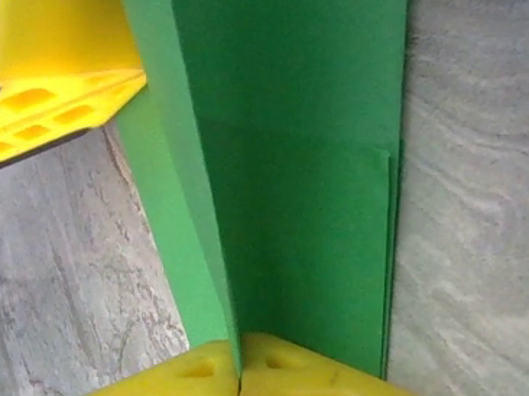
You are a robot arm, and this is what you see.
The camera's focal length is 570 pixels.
How far from the tips of my gripper is the paper at pixel x=291, y=64? Report lengths in centimeters. Reply in plain English.
5.0 cm in a straight line.

